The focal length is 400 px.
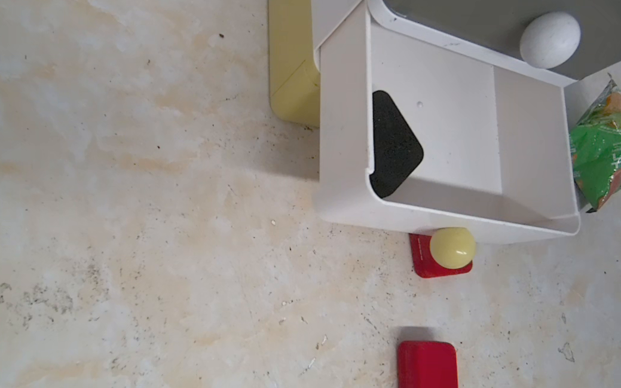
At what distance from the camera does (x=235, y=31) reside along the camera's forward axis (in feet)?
1.175

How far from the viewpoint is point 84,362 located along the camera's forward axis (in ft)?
0.784

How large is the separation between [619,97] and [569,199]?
0.330 metres

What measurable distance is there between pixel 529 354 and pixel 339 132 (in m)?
0.361

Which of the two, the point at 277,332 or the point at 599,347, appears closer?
the point at 277,332

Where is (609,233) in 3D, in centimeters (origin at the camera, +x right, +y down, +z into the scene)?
(39.9, 5.2, 62.2)

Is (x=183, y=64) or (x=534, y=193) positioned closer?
(x=183, y=64)

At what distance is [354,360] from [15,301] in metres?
0.267

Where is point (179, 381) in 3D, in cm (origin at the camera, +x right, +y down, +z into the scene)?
(-9.4, 12.6, 27.0)

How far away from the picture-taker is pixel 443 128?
1.133ft

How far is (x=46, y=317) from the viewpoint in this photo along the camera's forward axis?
0.232 m

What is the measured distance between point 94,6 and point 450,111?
11.47 inches

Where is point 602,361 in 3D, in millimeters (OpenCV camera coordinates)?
(350, 194, 548)

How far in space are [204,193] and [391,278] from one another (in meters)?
0.195

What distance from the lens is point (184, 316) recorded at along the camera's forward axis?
281 mm

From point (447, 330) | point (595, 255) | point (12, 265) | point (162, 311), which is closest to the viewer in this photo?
point (12, 265)

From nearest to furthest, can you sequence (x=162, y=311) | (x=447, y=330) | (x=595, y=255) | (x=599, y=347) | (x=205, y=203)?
(x=162, y=311) → (x=205, y=203) → (x=447, y=330) → (x=599, y=347) → (x=595, y=255)

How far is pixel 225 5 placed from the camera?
0.358 metres

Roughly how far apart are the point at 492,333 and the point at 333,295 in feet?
0.657

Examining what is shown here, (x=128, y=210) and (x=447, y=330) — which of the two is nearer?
(x=128, y=210)

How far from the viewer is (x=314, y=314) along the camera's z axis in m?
0.342

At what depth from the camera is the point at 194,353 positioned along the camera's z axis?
0.918 ft

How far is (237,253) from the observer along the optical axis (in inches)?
12.40
